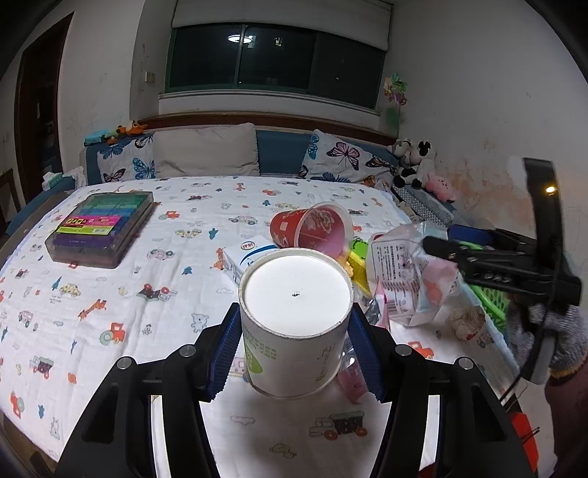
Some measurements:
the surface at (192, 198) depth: 47.5 cm
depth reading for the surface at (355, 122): 185.2 cm
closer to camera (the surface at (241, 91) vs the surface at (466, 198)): The surface at (466, 198)
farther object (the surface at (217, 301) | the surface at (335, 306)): The surface at (217, 301)
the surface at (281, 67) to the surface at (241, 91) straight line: 44.6 cm
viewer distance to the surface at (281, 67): 156.6 cm
